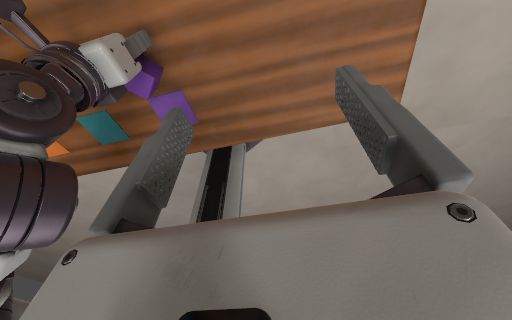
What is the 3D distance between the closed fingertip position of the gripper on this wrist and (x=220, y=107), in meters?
0.304

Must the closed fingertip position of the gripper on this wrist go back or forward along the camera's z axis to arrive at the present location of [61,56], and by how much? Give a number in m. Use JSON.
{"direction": "forward", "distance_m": 0.065}

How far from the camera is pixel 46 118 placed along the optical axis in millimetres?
166

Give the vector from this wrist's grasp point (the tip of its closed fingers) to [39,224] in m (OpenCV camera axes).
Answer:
(-0.159, 0.087, 0.007)

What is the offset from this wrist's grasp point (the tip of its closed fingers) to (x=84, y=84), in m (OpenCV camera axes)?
(-0.184, -0.041, 0.075)

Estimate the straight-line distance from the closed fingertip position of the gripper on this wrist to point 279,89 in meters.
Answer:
0.280

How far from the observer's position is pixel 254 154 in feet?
5.278

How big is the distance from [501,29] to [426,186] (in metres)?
1.644

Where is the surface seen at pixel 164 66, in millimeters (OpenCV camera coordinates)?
(-167, -171, 369)

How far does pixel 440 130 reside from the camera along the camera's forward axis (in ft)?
4.710

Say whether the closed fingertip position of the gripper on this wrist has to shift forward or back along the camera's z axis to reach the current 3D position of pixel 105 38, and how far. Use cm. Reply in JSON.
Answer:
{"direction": "forward", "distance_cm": 8.7}

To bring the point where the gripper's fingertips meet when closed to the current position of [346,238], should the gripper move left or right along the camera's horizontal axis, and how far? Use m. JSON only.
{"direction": "right", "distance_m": 0.018}

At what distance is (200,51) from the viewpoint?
351 millimetres

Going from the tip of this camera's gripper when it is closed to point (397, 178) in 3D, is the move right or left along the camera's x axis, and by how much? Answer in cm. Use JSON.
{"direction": "right", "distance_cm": 5.5}

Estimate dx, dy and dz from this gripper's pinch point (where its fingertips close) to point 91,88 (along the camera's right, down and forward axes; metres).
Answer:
(-0.183, -0.040, 0.084)

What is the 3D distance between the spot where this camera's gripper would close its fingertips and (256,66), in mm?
263

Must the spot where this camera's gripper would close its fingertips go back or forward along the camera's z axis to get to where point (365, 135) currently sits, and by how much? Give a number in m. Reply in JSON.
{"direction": "back", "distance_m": 0.045}

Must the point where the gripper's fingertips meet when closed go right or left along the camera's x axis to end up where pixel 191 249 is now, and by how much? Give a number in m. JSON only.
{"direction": "left", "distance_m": 0.016}

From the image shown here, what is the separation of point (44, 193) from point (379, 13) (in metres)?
0.458

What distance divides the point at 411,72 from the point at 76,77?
1491mm
